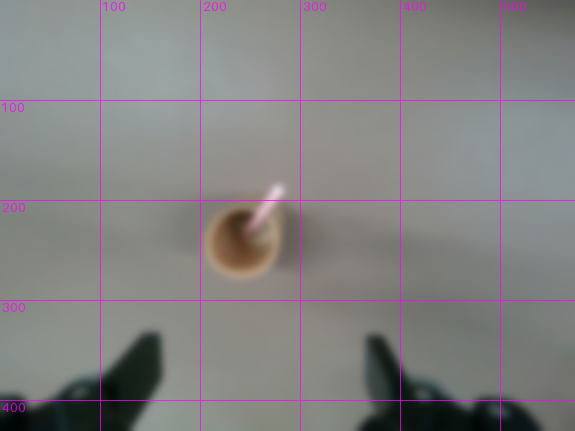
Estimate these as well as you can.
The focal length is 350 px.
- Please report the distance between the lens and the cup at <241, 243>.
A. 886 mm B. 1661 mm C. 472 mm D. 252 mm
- C
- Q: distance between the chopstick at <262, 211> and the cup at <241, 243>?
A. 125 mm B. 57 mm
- A
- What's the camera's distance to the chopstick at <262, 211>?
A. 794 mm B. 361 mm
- B
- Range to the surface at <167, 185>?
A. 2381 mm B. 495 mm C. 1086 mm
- B
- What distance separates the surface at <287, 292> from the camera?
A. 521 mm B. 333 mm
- A
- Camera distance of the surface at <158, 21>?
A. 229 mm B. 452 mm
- B
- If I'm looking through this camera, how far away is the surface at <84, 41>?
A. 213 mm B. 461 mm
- B
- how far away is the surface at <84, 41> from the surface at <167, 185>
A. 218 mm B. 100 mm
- A
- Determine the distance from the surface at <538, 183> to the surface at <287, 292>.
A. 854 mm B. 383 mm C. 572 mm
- B
